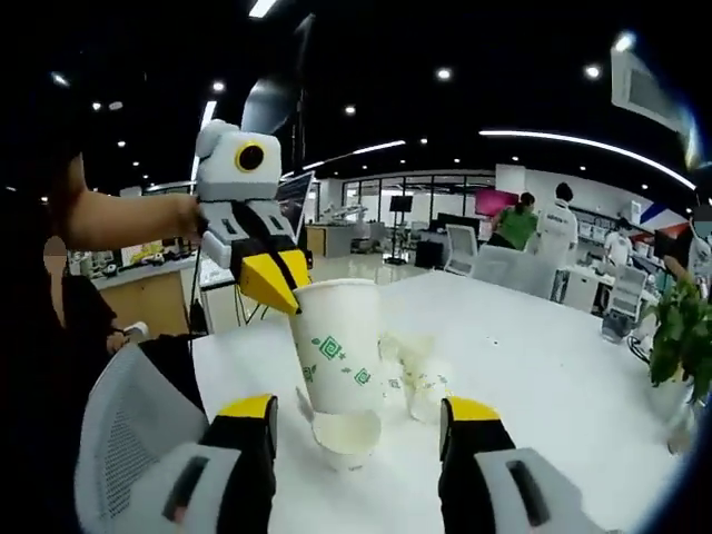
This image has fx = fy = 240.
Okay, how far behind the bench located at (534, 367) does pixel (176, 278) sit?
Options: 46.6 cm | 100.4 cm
100.4 cm
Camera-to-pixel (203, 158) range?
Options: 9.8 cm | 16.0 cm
16.0 cm
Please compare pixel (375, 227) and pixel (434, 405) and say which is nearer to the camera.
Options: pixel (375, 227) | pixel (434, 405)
pixel (434, 405)
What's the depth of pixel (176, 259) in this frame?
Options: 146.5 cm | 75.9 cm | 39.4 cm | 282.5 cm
146.5 cm
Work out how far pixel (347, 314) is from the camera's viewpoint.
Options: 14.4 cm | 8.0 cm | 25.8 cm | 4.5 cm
14.4 cm
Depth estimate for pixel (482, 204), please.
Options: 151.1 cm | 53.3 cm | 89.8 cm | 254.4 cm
254.4 cm
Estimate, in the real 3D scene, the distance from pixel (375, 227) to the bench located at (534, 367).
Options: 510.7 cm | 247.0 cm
510.7 cm
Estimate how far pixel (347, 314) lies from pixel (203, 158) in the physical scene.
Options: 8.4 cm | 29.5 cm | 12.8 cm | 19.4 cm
19.4 cm
